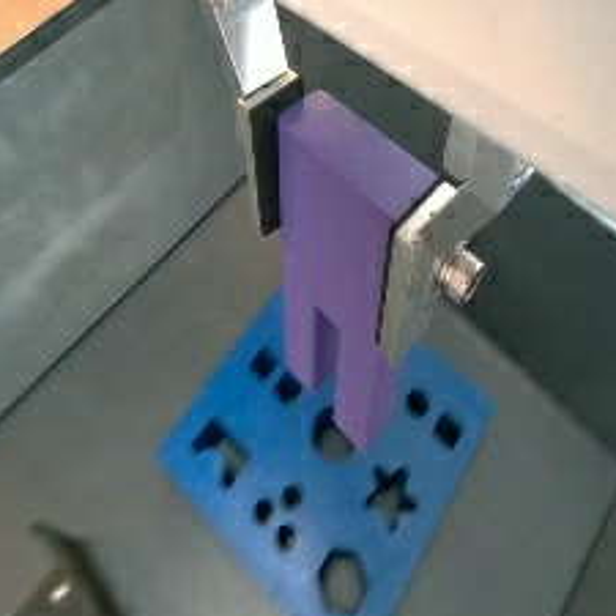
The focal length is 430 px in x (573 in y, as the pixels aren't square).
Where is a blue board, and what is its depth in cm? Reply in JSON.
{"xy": [335, 537], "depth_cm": 36.5}
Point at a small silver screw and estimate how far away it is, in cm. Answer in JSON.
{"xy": [61, 592], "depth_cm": 39.5}
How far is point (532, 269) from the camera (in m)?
0.41
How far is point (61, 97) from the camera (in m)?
0.47
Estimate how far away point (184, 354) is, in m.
0.49
